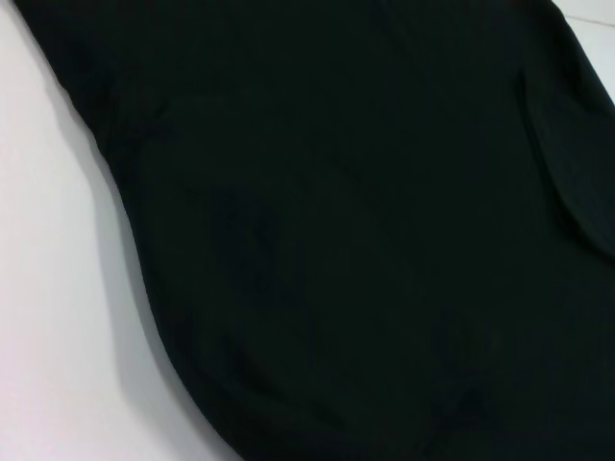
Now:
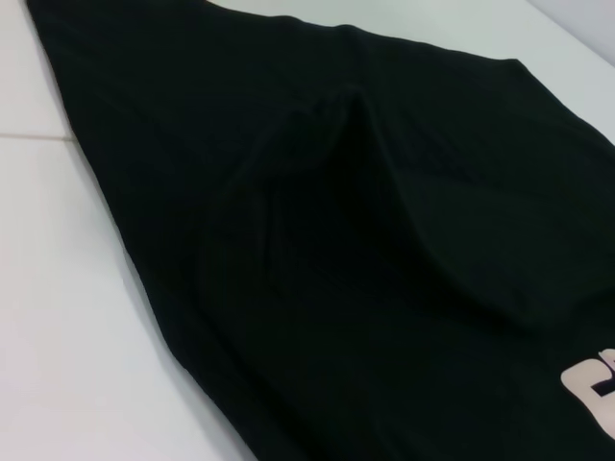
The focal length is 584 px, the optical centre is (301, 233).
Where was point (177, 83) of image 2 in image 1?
out of view
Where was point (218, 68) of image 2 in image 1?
out of view
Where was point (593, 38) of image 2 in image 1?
out of view
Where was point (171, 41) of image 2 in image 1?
out of view
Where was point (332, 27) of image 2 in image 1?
out of view
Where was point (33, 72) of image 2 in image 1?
out of view
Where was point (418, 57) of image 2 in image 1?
out of view
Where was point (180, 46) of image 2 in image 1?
out of view
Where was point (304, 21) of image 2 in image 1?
out of view
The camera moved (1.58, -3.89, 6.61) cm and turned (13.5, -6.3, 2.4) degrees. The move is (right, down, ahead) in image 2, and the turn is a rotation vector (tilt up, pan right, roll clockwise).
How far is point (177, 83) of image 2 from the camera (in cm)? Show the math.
Same point in image 1: out of view, so can't triangulate
Depth ≈ 35.7 cm
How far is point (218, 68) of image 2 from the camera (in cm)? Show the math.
Same point in image 1: out of view, so can't triangulate
Depth ≈ 39.0 cm
